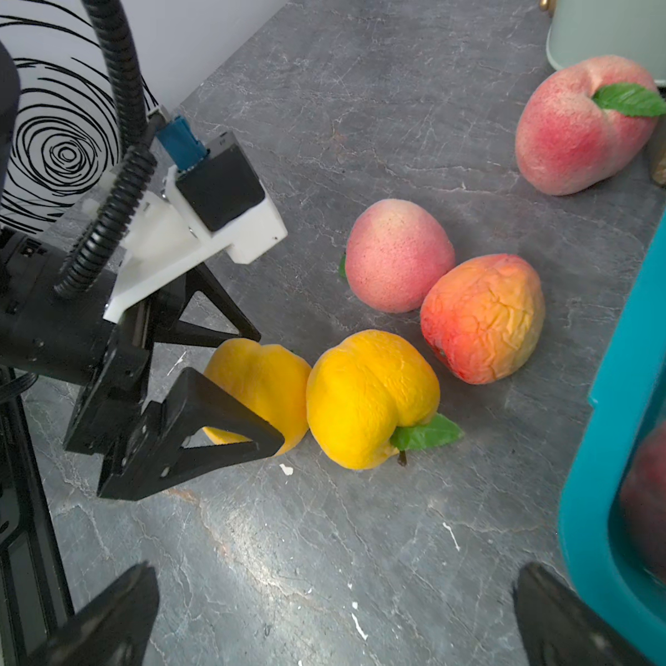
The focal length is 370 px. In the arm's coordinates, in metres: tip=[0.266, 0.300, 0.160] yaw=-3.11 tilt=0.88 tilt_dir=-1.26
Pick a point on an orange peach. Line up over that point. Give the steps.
Orange peach: pixel (482, 311)
Spot straight below the gripper: (417, 510)
Offset right in the picture ≈ 0.049 m
Offset up in the picture ≈ 0.095 m
Picture right, in the arm's axes = (cos(yaw), sin(yaw)) = (cos(-3.11), sin(-3.11)) = (-1.000, -0.032)
Picture up, in the arm's axes = (-sin(yaw), cos(yaw)) = (0.032, -1.000)
Move = offset right × picture right + offset up × picture up = 0.049 × (-1.000, -0.032) + 0.095 × (0.032, -1.000) = (-0.046, -0.097) m
Goal = tip + move = (0.266, 0.300) + (-0.046, -0.097) = (0.220, 0.203) m
Length of the move = √((-0.046)² + (-0.097)²) = 0.107 m
Lined up before moving (within 0.02 m)? 0.107 ≥ 0.02, so no
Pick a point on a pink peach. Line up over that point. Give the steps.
Pink peach: pixel (578, 142)
Spot straight below the gripper: (417, 510)
Offset right in the picture ≈ 0.118 m
Offset up in the picture ≈ 0.197 m
Picture right, in the arm's axes = (cos(yaw), sin(yaw)) = (cos(-3.11), sin(-3.11)) = (-1.000, -0.032)
Picture up, in the arm's axes = (-sin(yaw), cos(yaw)) = (0.032, -1.000)
Move = offset right × picture right + offset up × picture up = 0.118 × (-1.000, -0.032) + 0.197 × (0.032, -1.000) = (-0.112, -0.201) m
Goal = tip + move = (0.266, 0.300) + (-0.112, -0.201) = (0.154, 0.099) m
Length of the move = √((-0.112)² + (-0.201)²) = 0.230 m
Lined up before moving (within 0.02 m)? 0.230 ≥ 0.02, so no
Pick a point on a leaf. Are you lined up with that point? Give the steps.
Leaf: pixel (633, 100)
Spot straight below the gripper: (417, 510)
Offset right in the picture ≈ 0.148 m
Offset up in the picture ≈ 0.211 m
Picture right, in the arm's axes = (cos(yaw), sin(yaw)) = (cos(-3.11), sin(-3.11)) = (-1.000, -0.032)
Picture up, in the arm's axes = (-sin(yaw), cos(yaw)) = (0.032, -1.000)
Move = offset right × picture right + offset up × picture up = 0.148 × (-1.000, -0.032) + 0.211 × (0.032, -1.000) = (-0.141, -0.216) m
Goal = tip + move = (0.266, 0.300) + (-0.141, -0.216) = (0.125, 0.084) m
Length of the move = √((-0.141)² + (-0.216)²) = 0.258 m
Lined up (within 0.02 m)? 0.258 ≥ 0.02, so no
